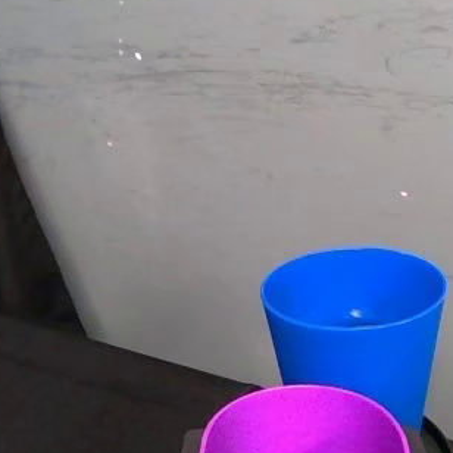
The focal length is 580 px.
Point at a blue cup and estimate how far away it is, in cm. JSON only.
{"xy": [353, 312], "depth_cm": 22.9}
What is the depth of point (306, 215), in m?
0.667
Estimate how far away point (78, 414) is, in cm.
42.6
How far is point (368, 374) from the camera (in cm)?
18.8
